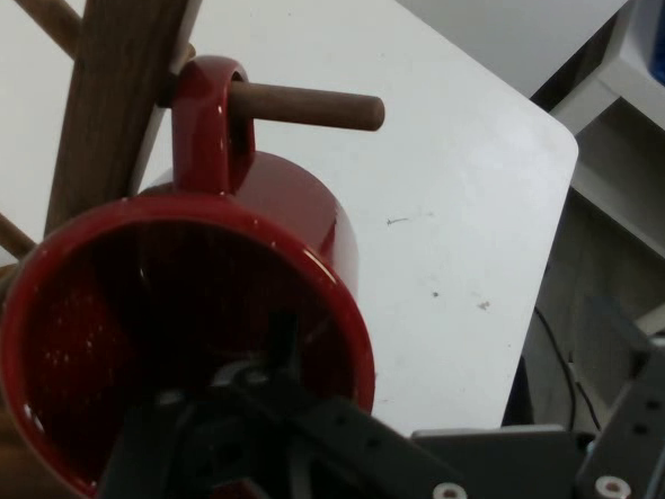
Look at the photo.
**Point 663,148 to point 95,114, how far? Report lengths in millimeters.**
1623 millimeters

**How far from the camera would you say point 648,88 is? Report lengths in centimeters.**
117 centimeters

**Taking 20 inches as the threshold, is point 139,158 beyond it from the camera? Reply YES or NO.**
NO

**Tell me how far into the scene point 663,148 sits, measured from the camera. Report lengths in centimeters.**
159 centimeters

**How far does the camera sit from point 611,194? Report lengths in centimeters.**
141 centimeters

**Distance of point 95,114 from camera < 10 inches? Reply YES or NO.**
YES

